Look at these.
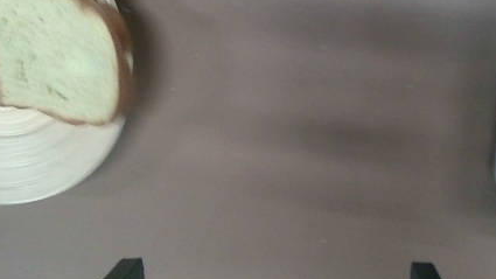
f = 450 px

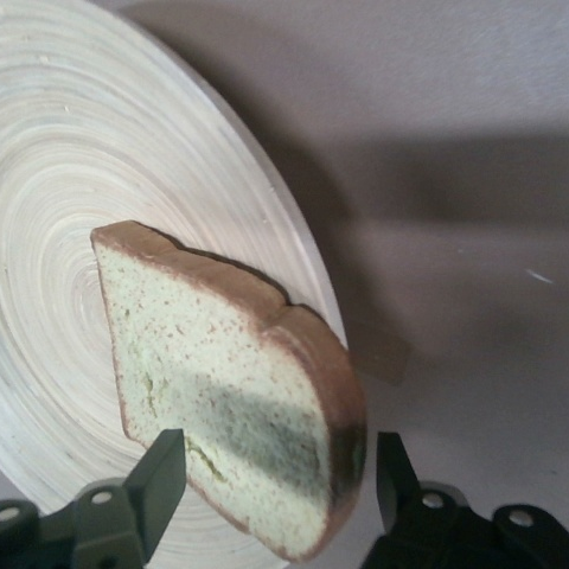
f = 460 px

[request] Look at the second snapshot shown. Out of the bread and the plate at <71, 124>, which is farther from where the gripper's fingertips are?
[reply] plate
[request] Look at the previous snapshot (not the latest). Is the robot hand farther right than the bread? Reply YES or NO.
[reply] YES
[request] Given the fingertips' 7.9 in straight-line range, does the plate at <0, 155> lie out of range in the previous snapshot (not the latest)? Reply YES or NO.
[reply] YES
